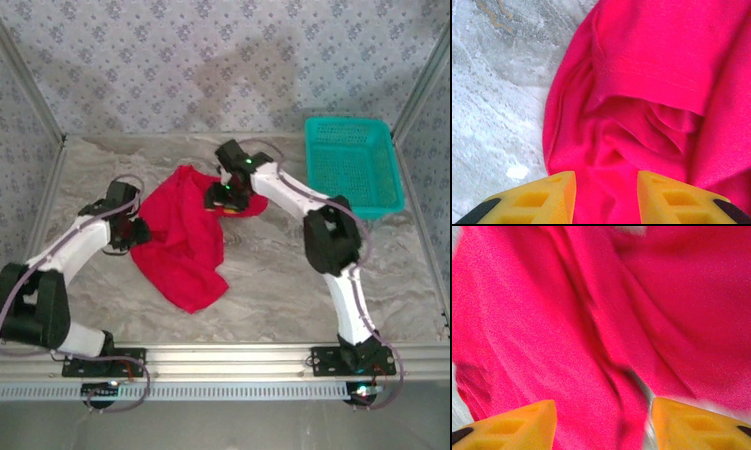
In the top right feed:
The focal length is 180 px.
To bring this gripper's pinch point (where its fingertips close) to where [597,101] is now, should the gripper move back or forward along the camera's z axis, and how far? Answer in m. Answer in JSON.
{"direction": "forward", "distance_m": 0.025}

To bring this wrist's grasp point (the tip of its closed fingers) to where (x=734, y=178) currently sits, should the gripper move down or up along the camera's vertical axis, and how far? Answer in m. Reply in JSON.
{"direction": "down", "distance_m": 0.020}

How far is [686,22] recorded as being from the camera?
0.13m

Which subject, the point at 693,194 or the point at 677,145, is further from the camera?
the point at 677,145

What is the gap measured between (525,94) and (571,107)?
39 millimetres

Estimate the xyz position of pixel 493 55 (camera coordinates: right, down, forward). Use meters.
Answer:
(-0.080, -0.041, 0.132)

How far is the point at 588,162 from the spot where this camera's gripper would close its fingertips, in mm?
47

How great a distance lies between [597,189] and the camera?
0.498 ft

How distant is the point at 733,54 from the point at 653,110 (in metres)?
0.07

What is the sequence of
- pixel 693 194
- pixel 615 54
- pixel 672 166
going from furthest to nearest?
1. pixel 672 166
2. pixel 615 54
3. pixel 693 194

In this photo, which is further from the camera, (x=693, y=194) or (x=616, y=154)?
(x=616, y=154)

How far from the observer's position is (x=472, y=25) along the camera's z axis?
4.99 inches

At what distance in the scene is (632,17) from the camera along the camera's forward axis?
0.11 meters

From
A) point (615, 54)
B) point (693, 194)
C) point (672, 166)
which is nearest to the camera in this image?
point (693, 194)

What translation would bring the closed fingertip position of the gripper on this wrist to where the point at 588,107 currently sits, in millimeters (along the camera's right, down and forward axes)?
(-12, -39, 33)

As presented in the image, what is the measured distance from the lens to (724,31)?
0.426 ft

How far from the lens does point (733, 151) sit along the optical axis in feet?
0.42

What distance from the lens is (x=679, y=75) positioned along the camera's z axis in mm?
125

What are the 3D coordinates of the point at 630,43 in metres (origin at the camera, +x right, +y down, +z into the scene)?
(0.016, -0.042, 0.112)

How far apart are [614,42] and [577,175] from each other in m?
0.10

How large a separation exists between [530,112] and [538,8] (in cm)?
7.7

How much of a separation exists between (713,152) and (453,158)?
0.629 ft

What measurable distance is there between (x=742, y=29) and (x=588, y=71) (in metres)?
0.11

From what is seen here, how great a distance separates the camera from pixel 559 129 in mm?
132

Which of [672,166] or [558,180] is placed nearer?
[558,180]

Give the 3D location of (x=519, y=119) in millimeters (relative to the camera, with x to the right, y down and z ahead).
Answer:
(-65, 6, 141)

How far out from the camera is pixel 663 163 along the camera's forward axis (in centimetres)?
13.1
